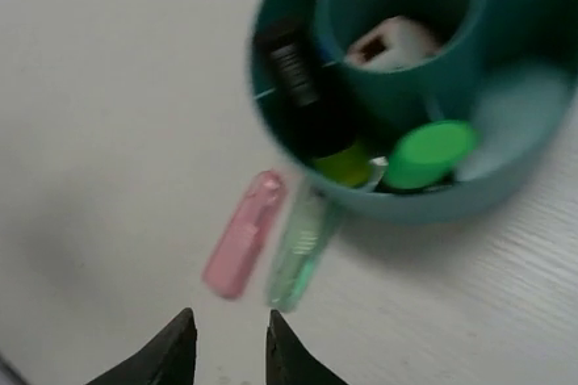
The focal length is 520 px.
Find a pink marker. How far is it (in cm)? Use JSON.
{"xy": [227, 273], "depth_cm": 33.2}
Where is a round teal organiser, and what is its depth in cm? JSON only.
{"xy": [510, 8], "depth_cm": 22.5}
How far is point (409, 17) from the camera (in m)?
0.251
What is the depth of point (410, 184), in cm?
20.4
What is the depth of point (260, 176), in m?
0.336
